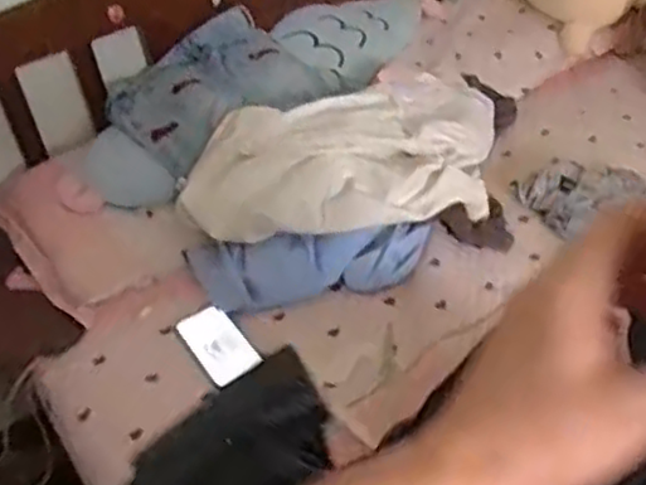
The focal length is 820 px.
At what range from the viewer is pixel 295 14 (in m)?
1.785

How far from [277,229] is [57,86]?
584 mm

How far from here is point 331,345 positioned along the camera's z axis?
1251mm

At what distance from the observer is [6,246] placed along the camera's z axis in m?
1.519

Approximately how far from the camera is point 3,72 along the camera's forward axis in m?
1.538

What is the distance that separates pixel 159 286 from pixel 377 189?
0.381m

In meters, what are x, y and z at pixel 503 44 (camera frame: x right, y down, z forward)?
(0.402, -0.441, 1.813)

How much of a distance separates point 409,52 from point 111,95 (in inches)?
23.92

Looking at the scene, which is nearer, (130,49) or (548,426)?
(548,426)

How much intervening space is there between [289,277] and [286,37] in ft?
2.033

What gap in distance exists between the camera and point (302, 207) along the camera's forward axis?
4.297 ft

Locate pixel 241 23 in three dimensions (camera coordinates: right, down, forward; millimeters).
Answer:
(-162, -437, 1654)

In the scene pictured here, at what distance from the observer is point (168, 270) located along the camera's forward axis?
1.433 m

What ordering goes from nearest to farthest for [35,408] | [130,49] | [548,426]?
1. [548,426]
2. [35,408]
3. [130,49]

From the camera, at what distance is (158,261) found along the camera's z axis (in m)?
1.429

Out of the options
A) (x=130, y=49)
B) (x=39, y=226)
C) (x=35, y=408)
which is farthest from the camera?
(x=130, y=49)

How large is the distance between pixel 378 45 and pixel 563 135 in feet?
1.400

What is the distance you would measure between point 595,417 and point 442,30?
1.695 m

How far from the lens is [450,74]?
1639 millimetres

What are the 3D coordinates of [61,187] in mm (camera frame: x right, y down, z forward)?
(-469, -100, 1514)

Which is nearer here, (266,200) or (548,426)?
(548,426)

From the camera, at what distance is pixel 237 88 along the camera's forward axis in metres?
1.519

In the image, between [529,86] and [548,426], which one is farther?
[529,86]
